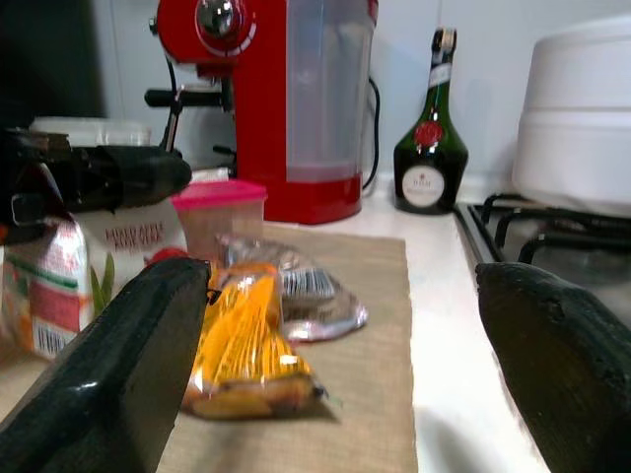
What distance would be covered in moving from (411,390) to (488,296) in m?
0.104

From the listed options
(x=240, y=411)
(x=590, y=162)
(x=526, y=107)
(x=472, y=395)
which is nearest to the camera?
(x=240, y=411)

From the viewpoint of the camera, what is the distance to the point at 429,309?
267mm

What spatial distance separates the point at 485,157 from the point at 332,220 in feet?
0.854

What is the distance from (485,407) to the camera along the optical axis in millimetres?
177

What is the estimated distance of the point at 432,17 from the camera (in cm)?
54.9

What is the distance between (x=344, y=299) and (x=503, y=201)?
0.321 meters

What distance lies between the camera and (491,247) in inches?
14.41

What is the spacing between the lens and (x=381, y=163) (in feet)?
2.005

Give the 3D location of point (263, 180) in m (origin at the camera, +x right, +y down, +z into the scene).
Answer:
(-0.061, -0.059, 0.465)

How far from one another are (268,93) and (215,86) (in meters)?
0.119

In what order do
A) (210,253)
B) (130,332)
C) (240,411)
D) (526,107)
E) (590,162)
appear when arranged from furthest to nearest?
(526,107) > (590,162) > (210,253) > (240,411) > (130,332)

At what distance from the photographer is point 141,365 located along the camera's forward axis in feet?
0.200

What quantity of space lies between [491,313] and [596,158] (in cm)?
34.4

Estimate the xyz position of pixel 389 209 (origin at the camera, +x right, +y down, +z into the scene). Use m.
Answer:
(0.100, -0.030, 0.543)

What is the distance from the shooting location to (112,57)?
0.687 metres

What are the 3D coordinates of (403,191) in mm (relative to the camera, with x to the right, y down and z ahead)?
(116, -52, 526)

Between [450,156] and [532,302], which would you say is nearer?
[532,302]

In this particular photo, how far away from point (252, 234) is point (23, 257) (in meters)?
0.168

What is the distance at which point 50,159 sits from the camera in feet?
0.501

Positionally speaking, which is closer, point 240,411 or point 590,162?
point 240,411

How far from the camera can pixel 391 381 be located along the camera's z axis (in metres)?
0.188
